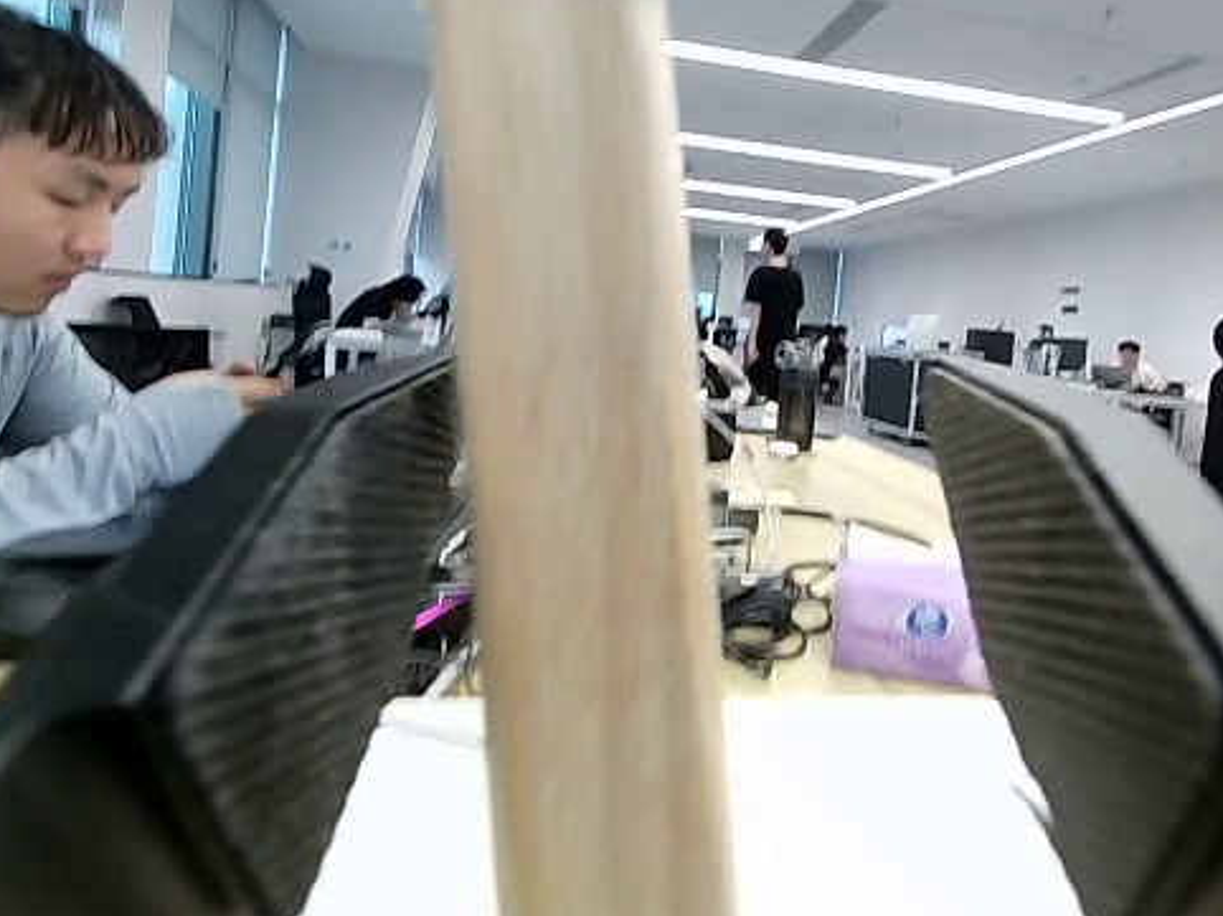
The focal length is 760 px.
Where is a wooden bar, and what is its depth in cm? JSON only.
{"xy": [630, 628], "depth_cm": 6.7}
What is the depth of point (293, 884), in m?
0.061
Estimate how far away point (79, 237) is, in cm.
63.4
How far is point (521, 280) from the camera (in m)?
0.070
